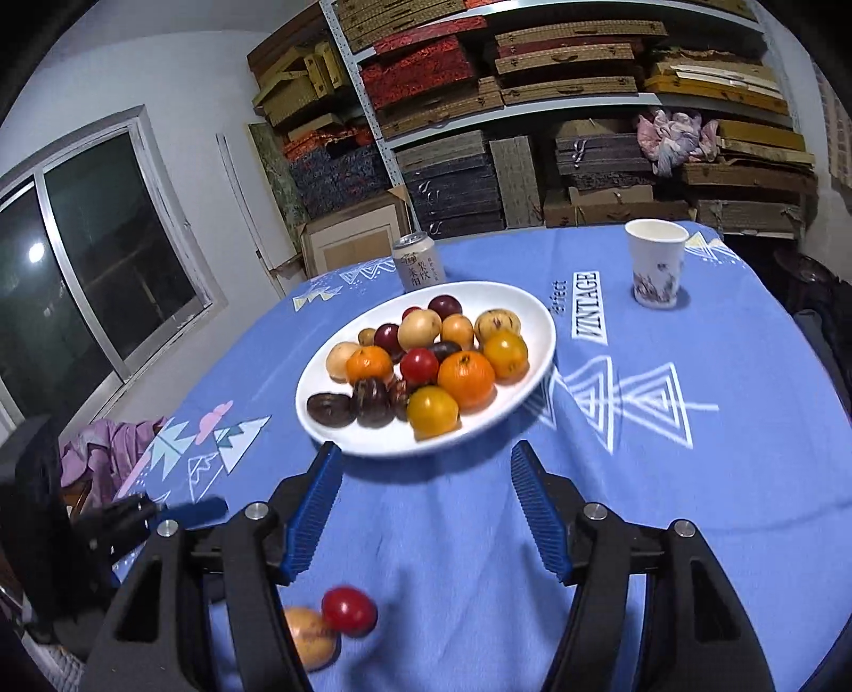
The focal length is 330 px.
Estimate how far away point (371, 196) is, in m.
1.444
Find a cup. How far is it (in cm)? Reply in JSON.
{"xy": [655, 264], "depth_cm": 26.1}
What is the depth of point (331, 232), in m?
1.474
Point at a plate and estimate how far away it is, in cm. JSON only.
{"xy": [538, 314], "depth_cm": 30.0}
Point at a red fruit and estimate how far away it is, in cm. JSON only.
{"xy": [349, 611], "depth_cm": 14.1}
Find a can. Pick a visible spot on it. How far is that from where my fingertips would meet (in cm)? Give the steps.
Where the fingertips would meet: pixel (430, 453), depth ≈ 12.9 cm
Can: pixel (419, 261), depth ≈ 43.8 cm
Ahead = object depth - fingertip depth = 43.8 - 12.9 = 30.9 cm
Right of the fingertips ≈ -1.1 cm
Down from the fingertips ≈ -17.7 cm
Distance = √(ahead² + right² + down²) = √(30.9² + (-1.1)² + (-17.7)²) = 35.6 cm
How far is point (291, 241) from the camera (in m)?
1.590
